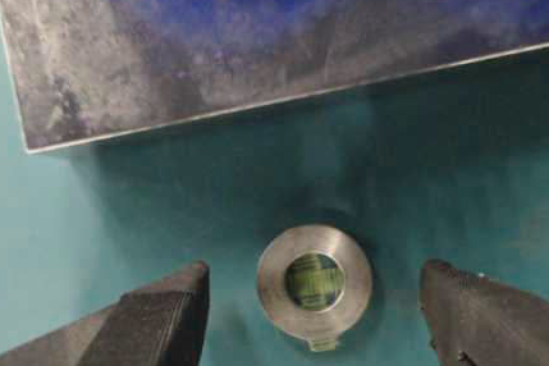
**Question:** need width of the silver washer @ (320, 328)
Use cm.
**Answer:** 2.4 cm

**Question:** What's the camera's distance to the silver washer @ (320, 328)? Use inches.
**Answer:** 6.9 in

